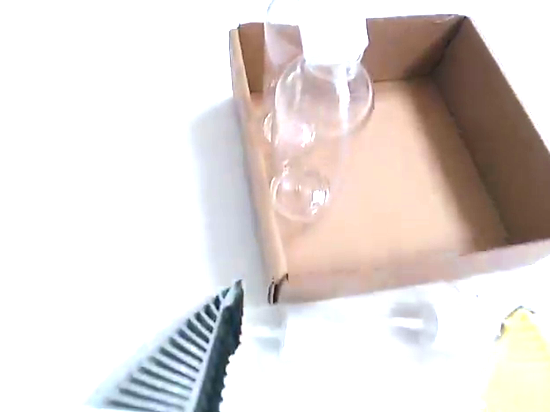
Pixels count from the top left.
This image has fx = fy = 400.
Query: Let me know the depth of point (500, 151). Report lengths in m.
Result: 0.232m
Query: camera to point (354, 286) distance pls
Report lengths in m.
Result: 0.193m
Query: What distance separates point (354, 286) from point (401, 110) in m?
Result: 0.132m
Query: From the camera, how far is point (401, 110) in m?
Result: 0.264m
